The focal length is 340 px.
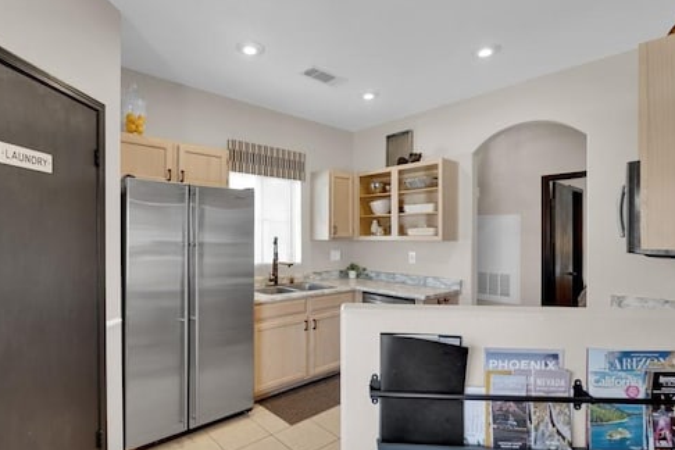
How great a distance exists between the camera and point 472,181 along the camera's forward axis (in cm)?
347

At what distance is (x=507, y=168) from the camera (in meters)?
4.39

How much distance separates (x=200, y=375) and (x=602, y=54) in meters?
3.76

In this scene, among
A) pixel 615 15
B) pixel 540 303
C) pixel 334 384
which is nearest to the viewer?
pixel 615 15

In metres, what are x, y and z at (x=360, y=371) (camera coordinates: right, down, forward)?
(0.07, 0.47, 1.05)

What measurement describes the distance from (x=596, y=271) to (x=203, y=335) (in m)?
2.98

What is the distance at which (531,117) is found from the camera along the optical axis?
10.1 feet

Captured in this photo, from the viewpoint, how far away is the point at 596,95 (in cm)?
275

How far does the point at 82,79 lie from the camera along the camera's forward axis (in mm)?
1697

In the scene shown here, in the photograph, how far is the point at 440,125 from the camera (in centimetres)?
369

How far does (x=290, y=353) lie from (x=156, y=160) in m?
1.98

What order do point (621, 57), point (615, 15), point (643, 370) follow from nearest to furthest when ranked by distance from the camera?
point (643, 370) < point (615, 15) < point (621, 57)

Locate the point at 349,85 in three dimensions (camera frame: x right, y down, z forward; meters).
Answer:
(0.09, -1.26, 3.12)

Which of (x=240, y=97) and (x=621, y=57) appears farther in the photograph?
(x=240, y=97)

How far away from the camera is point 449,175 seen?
348 cm

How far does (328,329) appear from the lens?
3.33m

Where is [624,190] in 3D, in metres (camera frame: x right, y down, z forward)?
(1.84, -0.21, 2.32)

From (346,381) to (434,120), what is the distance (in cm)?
330

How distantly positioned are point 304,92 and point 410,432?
9.75 ft

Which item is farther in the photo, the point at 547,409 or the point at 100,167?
the point at 100,167

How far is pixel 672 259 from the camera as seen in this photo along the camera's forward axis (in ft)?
7.76

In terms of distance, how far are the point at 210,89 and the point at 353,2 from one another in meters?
1.72

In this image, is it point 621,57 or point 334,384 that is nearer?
point 621,57
